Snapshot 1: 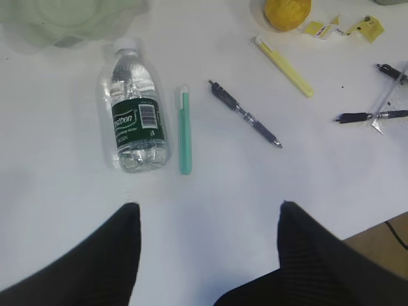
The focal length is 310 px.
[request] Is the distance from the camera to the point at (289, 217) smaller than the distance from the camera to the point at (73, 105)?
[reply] Yes
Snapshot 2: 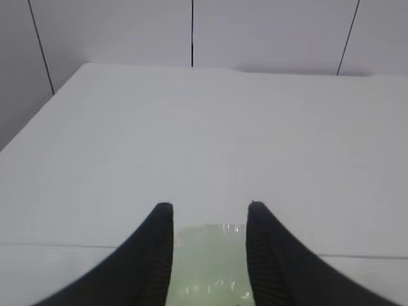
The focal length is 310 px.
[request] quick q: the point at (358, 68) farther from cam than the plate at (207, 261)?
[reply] Yes
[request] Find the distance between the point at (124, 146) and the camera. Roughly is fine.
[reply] About 56 centimeters
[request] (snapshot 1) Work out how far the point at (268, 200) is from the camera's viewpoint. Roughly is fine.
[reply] About 44 centimeters
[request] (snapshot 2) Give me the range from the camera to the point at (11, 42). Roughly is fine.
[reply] About 80 centimeters
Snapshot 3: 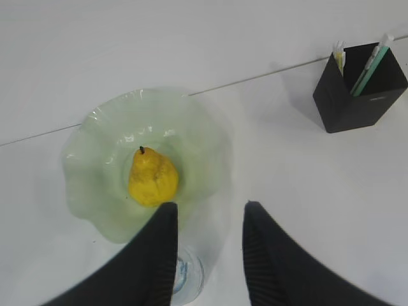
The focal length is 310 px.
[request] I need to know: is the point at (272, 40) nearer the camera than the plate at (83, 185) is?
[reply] No
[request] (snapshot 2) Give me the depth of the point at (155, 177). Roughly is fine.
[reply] About 49 centimeters
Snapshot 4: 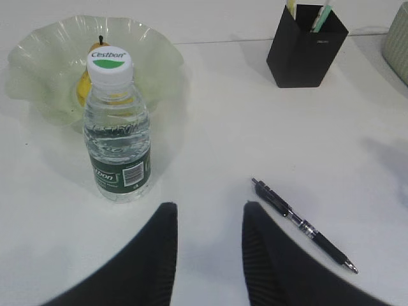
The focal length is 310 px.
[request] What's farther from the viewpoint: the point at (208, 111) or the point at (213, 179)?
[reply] The point at (208, 111)
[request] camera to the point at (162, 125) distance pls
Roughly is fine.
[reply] About 43 centimeters
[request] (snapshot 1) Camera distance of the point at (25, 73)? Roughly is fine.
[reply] About 43 centimeters
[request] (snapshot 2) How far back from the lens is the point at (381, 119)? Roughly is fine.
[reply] About 66 centimeters
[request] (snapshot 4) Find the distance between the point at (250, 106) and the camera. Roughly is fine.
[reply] About 47 centimeters
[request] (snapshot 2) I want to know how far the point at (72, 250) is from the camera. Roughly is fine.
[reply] About 38 centimeters
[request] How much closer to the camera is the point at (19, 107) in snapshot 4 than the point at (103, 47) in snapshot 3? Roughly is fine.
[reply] 16 centimeters
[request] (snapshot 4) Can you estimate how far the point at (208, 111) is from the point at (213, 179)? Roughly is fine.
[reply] About 12 centimeters
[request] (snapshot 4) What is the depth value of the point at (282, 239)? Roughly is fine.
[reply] About 9 centimeters
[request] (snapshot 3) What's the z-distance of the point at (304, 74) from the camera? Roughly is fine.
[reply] About 52 centimeters
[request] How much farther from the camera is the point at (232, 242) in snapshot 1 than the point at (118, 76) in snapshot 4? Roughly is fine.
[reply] 20 centimeters
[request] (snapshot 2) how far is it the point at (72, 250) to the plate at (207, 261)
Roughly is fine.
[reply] About 17 centimeters
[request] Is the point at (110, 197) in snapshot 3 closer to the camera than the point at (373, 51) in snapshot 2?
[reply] Yes
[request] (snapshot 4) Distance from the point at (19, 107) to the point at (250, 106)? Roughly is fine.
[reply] About 32 centimeters
